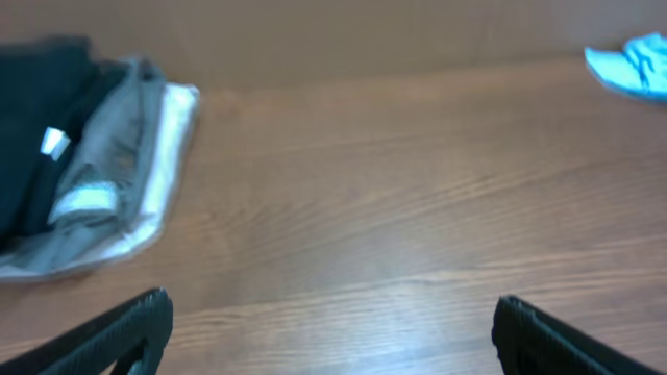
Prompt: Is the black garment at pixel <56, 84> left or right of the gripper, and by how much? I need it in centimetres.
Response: 28.2 left

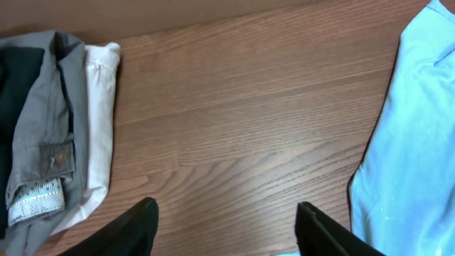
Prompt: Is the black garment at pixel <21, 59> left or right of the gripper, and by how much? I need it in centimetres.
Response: 23.4 left

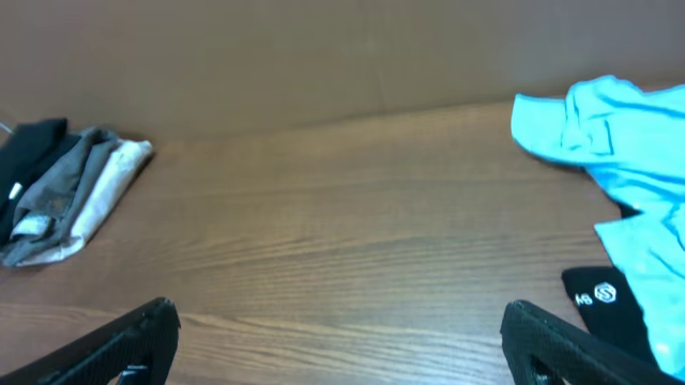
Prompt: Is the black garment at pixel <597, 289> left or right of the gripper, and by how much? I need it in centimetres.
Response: 26.0 right

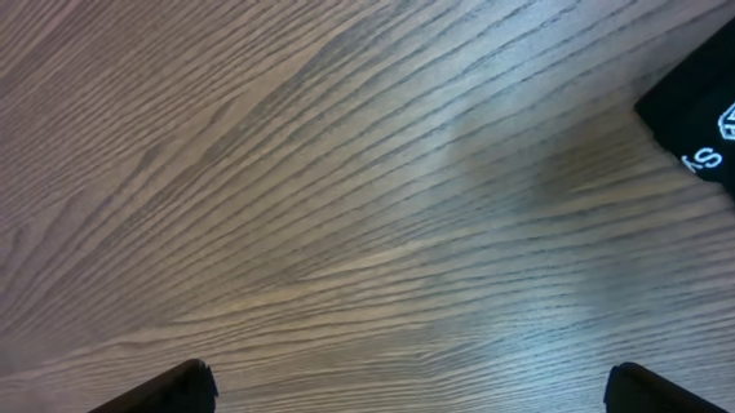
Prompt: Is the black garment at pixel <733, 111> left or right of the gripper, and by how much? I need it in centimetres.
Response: 12.8 right

